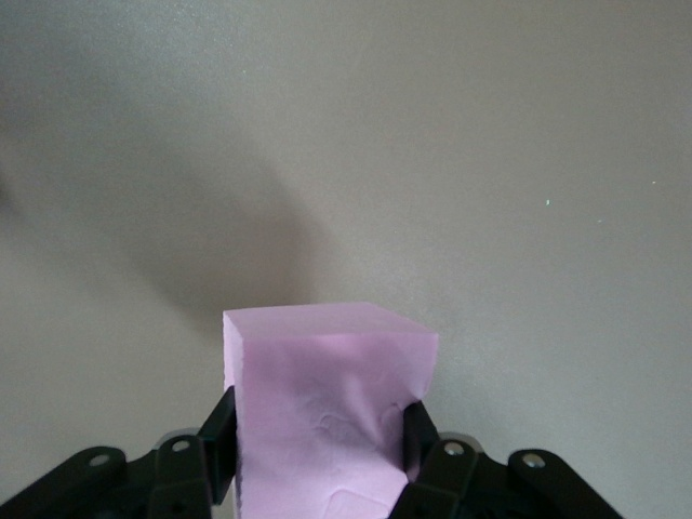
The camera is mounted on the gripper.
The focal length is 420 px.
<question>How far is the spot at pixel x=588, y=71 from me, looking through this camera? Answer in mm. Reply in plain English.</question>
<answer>The camera sees the spot at pixel x=588, y=71 at a depth of 232 mm.</answer>
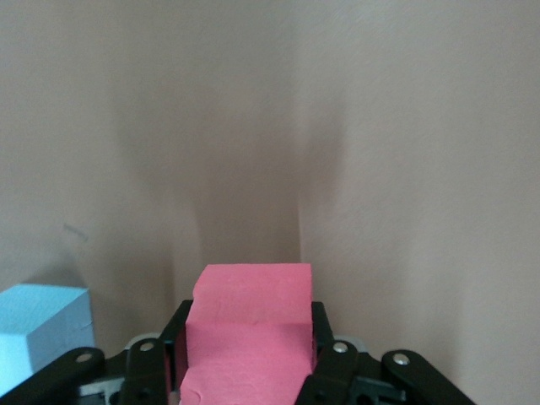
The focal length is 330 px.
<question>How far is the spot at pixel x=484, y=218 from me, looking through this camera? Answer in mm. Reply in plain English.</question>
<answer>The camera sees the spot at pixel x=484, y=218 at a depth of 211 mm.</answer>
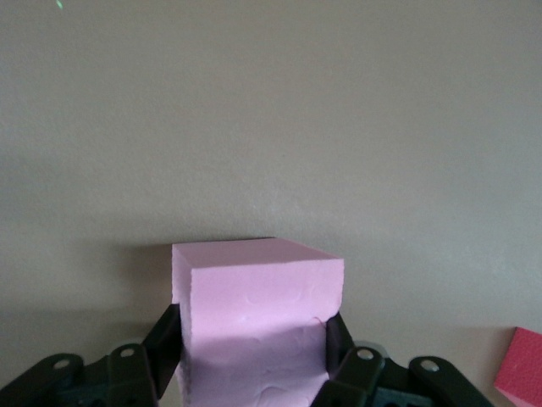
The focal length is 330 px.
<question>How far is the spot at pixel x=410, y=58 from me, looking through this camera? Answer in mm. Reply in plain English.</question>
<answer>The camera sees the spot at pixel x=410, y=58 at a depth of 232 mm.</answer>
